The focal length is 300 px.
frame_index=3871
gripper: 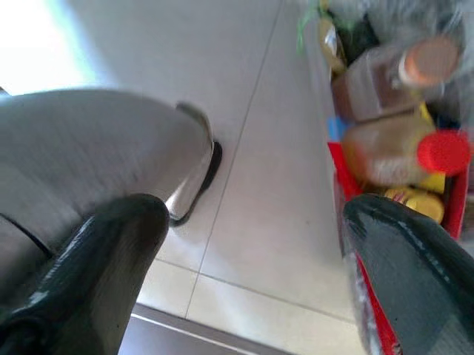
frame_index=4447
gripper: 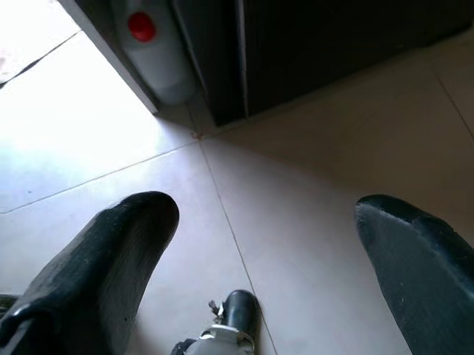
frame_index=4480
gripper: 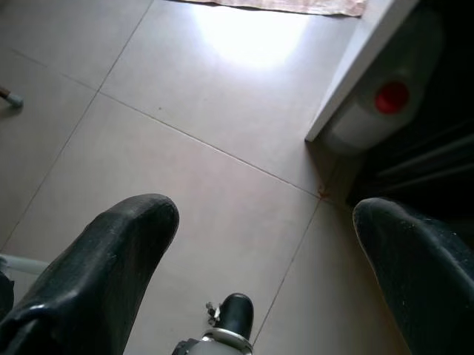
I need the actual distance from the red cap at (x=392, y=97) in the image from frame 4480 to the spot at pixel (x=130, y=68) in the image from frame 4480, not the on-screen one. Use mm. About 588 mm.
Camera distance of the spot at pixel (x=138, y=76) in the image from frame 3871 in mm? About 607 mm.
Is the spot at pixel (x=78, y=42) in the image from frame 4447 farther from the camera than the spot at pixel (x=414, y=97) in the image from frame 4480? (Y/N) Y.
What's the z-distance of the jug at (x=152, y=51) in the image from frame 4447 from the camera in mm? About 526 mm.
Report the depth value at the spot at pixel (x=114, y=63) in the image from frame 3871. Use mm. About 610 mm.
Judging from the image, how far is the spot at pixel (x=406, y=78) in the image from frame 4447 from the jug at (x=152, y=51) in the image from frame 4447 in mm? About 710 mm.
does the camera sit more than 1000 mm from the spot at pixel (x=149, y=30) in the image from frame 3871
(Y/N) N.
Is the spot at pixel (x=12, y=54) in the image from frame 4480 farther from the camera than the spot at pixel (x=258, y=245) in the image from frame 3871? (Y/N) Y.
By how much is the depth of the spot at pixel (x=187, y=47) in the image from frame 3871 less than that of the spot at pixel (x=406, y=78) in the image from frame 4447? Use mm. 253 mm.
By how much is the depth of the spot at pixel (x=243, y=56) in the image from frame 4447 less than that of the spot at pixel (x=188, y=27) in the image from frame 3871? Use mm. 166 mm.
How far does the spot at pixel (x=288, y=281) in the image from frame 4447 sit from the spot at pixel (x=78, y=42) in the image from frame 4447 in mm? About 799 mm.
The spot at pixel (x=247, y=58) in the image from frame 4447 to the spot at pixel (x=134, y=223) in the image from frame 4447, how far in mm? About 402 mm.
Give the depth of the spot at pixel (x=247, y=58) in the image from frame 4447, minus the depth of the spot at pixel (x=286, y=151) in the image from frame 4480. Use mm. -234 mm.
